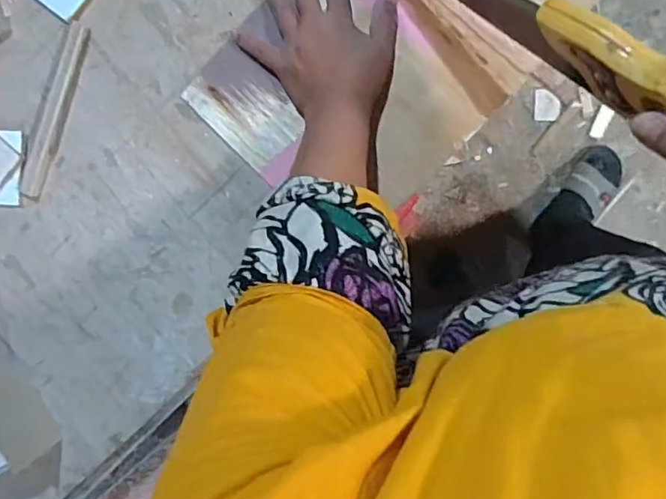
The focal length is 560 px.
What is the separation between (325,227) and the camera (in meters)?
0.36

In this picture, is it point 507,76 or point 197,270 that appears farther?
point 197,270

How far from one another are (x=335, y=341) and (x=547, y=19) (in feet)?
0.73

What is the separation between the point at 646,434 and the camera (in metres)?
0.19

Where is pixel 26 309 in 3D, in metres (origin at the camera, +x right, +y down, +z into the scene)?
(-0.312, 0.060, 0.565)

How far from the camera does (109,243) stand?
21.65 inches

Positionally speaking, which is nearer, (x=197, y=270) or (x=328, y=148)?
(x=328, y=148)

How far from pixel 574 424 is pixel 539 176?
103.4 cm

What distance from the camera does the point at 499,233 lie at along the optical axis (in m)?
1.20

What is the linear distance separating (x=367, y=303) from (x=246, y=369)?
0.11 meters

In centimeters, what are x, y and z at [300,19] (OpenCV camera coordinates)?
(-2.9, -20.6, 49.2)

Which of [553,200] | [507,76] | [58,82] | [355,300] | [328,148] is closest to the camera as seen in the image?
[355,300]

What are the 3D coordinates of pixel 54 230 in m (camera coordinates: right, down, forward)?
(-0.281, -0.020, 0.558)

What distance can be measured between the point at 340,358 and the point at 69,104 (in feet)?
1.38

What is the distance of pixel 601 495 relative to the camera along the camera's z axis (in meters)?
0.18

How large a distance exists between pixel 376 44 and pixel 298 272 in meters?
0.24

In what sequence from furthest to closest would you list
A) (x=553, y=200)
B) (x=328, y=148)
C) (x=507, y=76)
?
(x=553, y=200) → (x=507, y=76) → (x=328, y=148)

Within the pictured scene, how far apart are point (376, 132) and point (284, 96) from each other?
9.3cm

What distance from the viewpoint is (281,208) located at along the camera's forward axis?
15.35 inches

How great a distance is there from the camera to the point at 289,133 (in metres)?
0.52

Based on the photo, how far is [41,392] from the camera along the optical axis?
0.57m

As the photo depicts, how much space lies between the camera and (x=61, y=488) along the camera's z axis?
58.0cm
